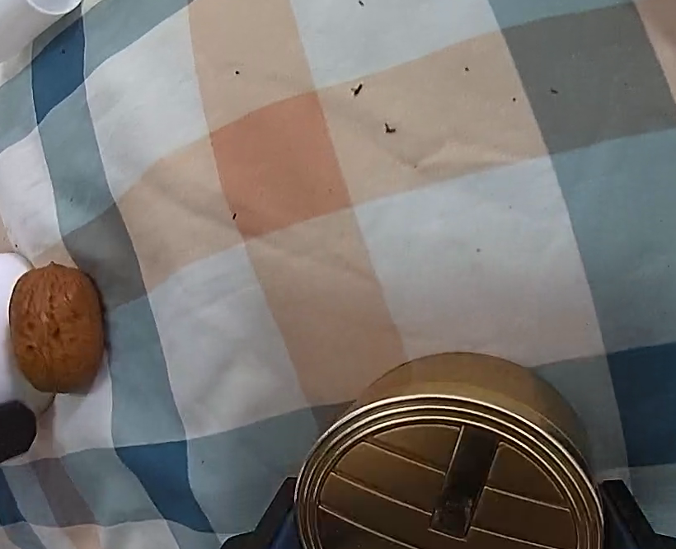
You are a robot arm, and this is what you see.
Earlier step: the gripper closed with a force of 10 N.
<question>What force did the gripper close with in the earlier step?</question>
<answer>10 N</answer>
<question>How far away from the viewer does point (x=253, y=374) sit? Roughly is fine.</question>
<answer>0.16 metres</answer>
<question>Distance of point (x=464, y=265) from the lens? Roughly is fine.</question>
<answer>0.13 metres</answer>
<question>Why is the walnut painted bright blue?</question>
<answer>The walnut isn't blue; it is brown.</answer>
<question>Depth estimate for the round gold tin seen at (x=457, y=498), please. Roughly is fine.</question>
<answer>0.10 metres</answer>
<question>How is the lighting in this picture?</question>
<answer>Fairly dim and soft</answer>
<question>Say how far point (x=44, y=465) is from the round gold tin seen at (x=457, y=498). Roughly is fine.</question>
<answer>0.22 metres</answer>
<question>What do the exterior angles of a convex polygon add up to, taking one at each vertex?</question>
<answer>They add up to 360 degrees.</answer>
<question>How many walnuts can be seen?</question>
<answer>One</answer>
